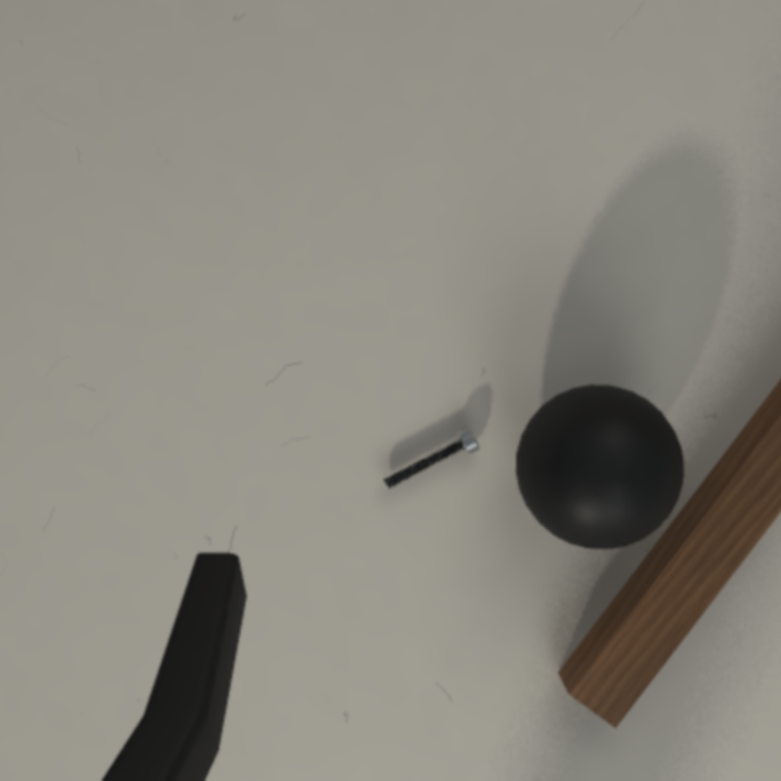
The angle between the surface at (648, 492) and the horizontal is 22°.
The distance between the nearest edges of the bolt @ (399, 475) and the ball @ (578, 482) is 1.2 cm.
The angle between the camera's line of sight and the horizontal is 87°.
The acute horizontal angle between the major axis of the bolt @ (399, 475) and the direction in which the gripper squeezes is 29°.
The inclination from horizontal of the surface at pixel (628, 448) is 22°.
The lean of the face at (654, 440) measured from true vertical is 52°.
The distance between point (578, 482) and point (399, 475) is 5.5 cm.
